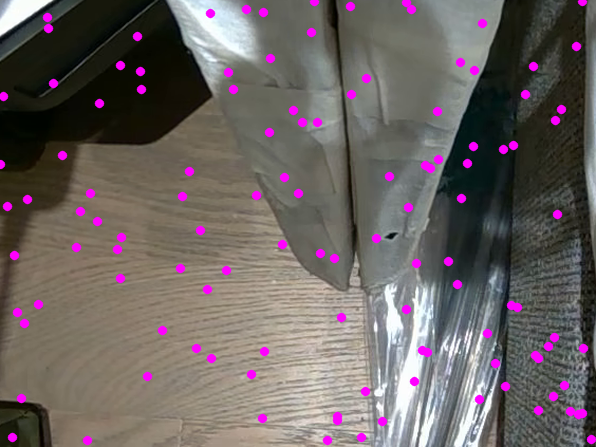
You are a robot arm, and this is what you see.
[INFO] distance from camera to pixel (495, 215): 53.5 centimeters
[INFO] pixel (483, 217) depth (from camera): 53.6 centimeters
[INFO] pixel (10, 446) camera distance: 58.8 centimeters
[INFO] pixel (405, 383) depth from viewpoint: 54.9 centimeters
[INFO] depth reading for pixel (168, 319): 62.7 centimeters
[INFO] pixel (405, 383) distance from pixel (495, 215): 15.5 centimeters
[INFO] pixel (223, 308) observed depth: 62.4 centimeters
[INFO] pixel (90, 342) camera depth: 63.1 centimeters
